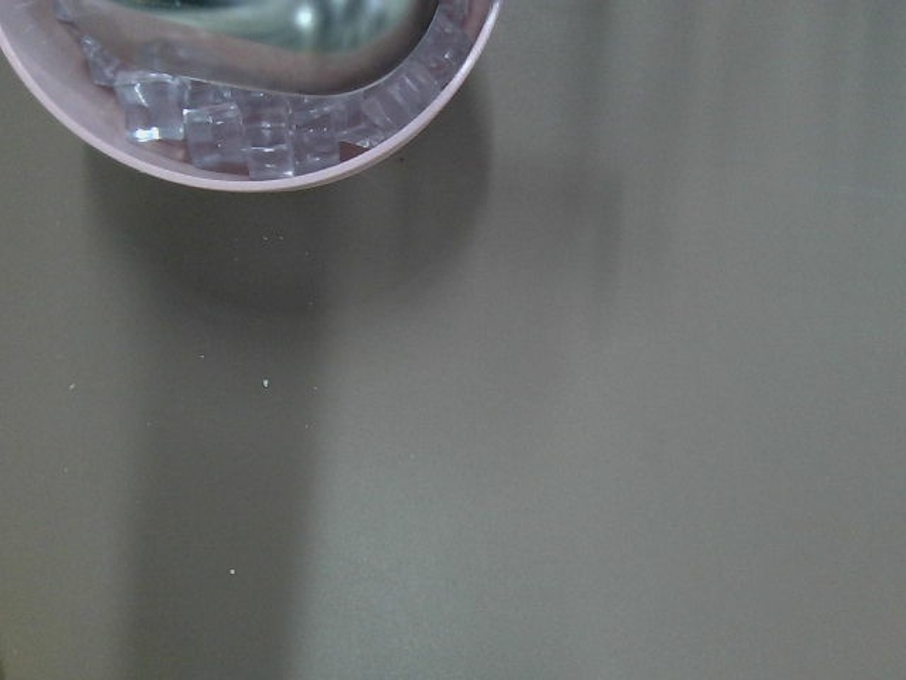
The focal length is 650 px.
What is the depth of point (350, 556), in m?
0.337
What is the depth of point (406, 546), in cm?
33.8
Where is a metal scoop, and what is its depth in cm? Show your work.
Location: (281, 46)
Edge pixels: (106, 47), (412, 47)
Apparent size = 412 − 106 = 306 px
True size ≈ 12.5 cm
Distance = focal length × true size / apparent size = 650 × 12.5 / 306 = 26.6 cm
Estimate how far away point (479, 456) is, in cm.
33.9
